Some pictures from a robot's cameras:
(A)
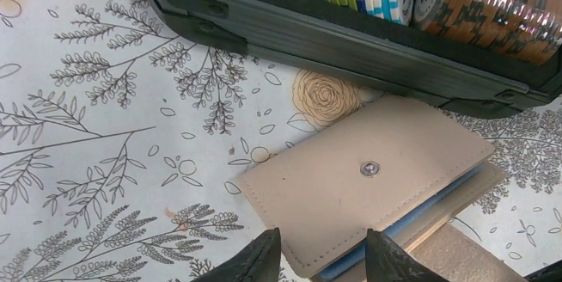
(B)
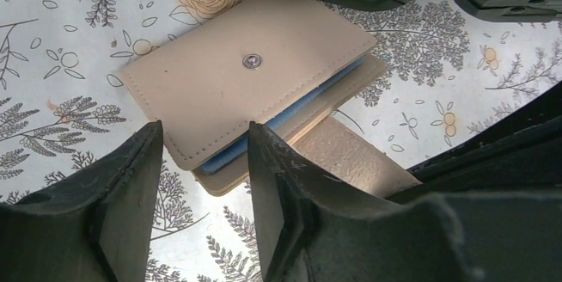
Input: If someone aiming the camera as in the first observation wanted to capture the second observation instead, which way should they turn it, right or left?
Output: right
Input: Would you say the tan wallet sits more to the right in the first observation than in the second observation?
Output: yes
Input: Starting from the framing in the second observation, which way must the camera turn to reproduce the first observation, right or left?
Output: left
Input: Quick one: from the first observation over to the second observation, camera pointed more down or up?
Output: down
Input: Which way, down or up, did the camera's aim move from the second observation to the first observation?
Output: up
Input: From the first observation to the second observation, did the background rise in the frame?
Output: yes
